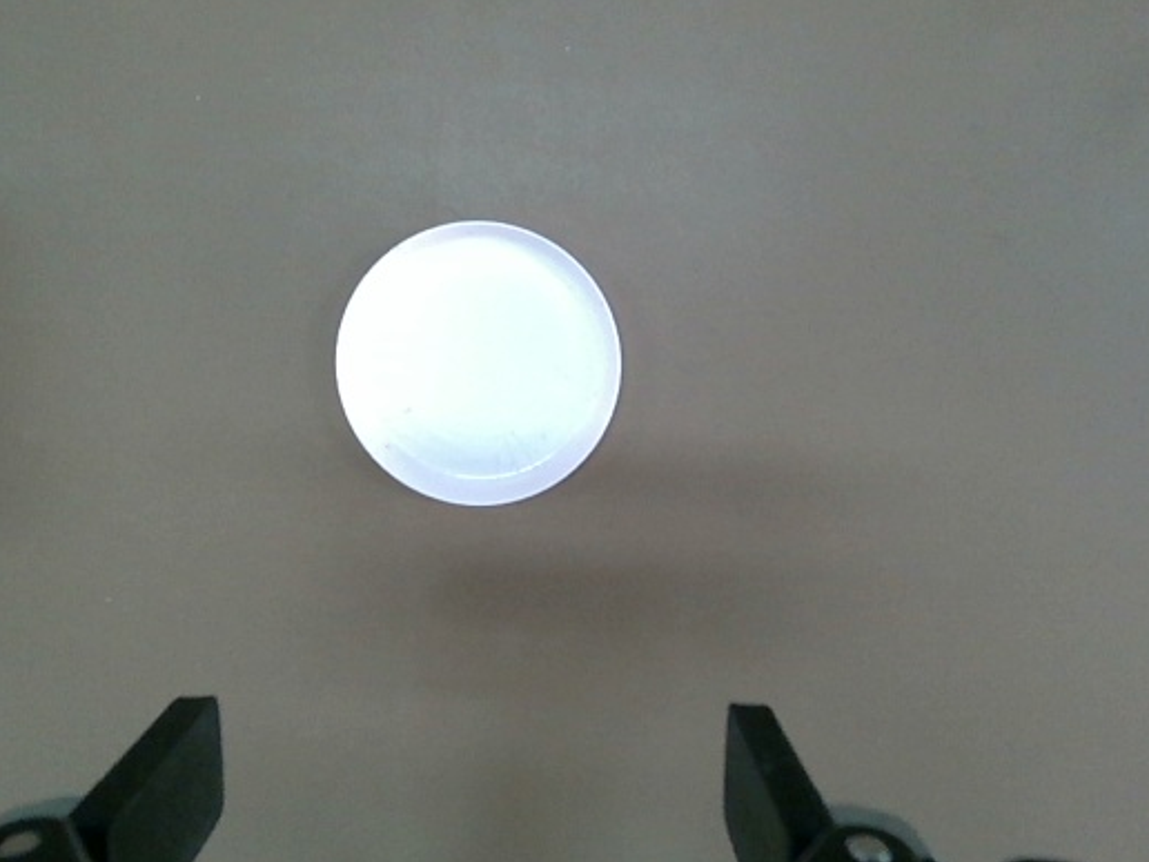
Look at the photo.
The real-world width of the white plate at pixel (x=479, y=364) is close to 18.6 cm.
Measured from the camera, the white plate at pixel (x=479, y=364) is 57.0 cm away.
